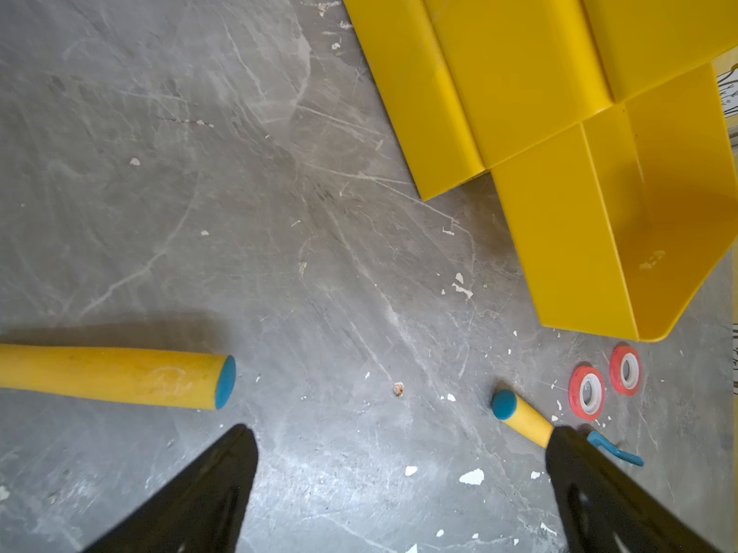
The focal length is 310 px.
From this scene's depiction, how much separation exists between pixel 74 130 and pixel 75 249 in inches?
2.39

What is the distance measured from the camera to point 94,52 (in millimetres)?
185

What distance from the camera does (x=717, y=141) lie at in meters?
0.208

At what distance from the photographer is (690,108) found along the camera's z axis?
0.214 metres

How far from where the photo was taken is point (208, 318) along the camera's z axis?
0.199 m

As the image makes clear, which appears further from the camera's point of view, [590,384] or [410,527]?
[590,384]

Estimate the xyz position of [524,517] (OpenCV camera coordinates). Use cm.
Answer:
(14.6, 21.1, 28.1)

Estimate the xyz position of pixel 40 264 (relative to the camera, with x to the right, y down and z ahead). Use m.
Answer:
(-0.166, -0.006, 0.173)

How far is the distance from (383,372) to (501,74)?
0.195 meters

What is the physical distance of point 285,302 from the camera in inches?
8.49

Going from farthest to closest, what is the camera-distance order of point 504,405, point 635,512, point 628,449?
point 628,449 > point 504,405 > point 635,512

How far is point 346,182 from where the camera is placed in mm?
236

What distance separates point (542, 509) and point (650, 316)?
0.236 m

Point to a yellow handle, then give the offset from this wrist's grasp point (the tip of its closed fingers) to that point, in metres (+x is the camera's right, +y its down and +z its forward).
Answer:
(101,375), offset (-0.133, -0.005, 0.062)

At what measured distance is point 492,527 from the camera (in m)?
0.267

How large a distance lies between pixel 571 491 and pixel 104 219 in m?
0.239

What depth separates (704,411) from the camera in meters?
0.429

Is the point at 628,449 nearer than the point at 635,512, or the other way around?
the point at 635,512
